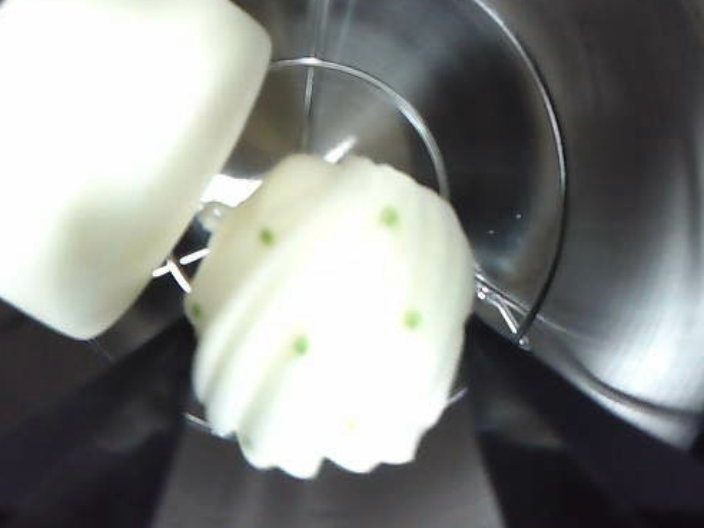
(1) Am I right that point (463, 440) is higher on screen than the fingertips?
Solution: No
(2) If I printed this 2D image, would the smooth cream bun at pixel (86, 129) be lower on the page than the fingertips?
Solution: No
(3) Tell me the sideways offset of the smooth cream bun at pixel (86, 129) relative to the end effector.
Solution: Left: 1.3in
